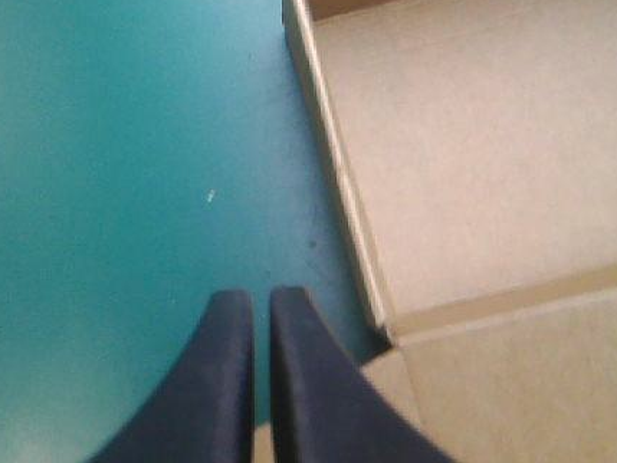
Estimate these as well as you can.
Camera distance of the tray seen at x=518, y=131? 38.8 cm
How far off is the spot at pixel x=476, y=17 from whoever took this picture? 39.7 cm
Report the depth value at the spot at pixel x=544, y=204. 38.2 cm
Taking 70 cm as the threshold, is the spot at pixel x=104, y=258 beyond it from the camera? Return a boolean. false
